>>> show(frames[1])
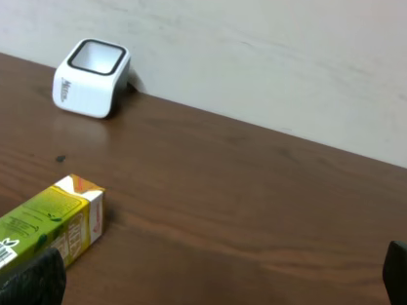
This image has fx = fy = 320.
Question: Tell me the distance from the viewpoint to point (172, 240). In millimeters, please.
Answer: 320

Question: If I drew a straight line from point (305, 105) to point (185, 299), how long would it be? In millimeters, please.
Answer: 442

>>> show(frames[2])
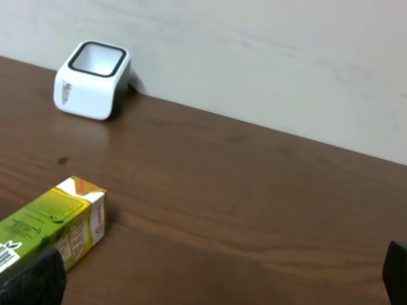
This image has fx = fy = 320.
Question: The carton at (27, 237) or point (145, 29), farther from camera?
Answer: point (145, 29)

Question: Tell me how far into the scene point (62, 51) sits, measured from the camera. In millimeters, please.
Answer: 614

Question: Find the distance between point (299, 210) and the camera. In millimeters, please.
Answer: 408

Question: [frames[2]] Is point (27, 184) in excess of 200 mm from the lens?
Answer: Yes.

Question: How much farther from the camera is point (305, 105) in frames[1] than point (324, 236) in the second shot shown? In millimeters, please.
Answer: 218

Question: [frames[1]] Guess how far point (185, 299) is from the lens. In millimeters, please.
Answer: 267

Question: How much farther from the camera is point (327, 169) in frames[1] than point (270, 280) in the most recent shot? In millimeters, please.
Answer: 226

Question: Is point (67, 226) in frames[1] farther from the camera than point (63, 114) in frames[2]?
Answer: No.

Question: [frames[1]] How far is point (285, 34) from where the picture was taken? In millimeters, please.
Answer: 541

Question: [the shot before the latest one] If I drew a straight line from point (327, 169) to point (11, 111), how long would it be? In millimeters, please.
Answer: 494

